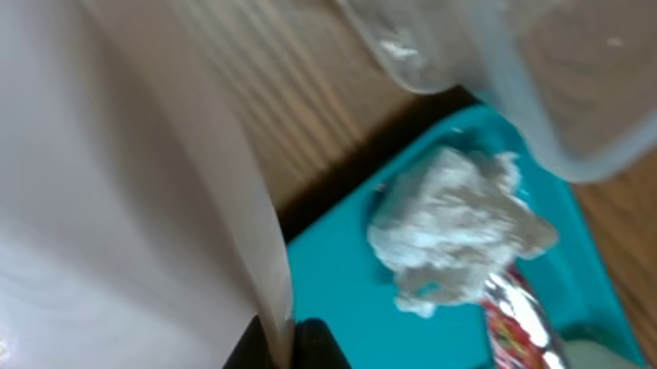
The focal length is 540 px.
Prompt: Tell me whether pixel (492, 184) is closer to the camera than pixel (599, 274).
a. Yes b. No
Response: a. Yes

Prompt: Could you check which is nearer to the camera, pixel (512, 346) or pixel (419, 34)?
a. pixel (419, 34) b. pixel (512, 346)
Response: a. pixel (419, 34)

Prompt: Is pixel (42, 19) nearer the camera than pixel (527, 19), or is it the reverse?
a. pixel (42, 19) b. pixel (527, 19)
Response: a. pixel (42, 19)

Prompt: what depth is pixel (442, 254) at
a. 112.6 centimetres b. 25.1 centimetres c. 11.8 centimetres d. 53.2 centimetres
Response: b. 25.1 centimetres

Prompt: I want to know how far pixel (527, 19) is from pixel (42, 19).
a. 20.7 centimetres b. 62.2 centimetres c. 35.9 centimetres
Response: a. 20.7 centimetres

